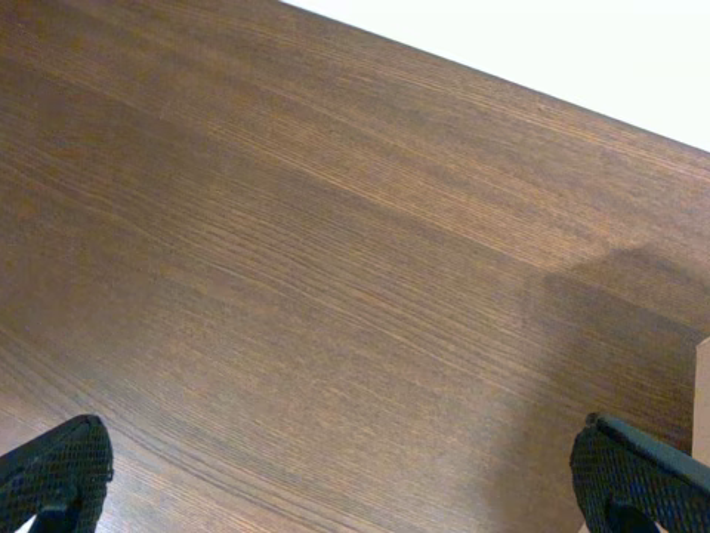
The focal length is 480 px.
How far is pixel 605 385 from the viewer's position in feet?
1.268

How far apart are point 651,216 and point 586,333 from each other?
11.6cm

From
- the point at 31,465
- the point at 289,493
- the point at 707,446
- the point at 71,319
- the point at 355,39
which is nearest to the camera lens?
the point at 31,465

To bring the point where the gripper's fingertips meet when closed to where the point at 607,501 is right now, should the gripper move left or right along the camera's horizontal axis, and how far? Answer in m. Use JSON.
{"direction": "right", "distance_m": 0.046}

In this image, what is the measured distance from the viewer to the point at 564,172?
0.417 meters

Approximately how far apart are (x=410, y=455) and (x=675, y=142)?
352mm

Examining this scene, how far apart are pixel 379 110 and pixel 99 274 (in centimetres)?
28.8

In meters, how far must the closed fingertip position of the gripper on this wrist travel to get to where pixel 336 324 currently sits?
0.310

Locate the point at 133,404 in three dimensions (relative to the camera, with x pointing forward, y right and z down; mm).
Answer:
(400, -186, 116)

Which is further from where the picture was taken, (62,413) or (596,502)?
(62,413)

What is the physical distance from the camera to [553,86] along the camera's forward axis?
1.376 feet

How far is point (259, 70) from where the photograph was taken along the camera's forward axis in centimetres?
44.6

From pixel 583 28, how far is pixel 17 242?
1.646 feet

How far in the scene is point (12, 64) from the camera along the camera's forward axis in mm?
459

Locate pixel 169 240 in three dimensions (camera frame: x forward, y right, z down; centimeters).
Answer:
(42.3, -16.4, -2.3)

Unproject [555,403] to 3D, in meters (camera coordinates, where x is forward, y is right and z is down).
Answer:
(0.386, 0.161, 0.110)

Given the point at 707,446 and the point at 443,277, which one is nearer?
the point at 707,446

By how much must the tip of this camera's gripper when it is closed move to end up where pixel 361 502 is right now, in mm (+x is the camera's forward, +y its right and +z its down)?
(285, 7, 154)

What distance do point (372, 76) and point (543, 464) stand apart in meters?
0.362

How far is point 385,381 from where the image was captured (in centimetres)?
39.5

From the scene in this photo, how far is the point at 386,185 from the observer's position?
42.2 cm

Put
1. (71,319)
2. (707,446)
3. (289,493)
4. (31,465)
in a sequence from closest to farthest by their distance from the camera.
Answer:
(31,465) → (707,446) → (289,493) → (71,319)

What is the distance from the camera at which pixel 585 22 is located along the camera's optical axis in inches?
13.35

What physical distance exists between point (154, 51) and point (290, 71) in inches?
5.30

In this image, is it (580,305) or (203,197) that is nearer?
(580,305)

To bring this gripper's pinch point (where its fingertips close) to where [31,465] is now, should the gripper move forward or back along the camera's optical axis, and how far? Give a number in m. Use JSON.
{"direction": "back", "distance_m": 0.023}

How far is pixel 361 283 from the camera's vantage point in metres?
0.409
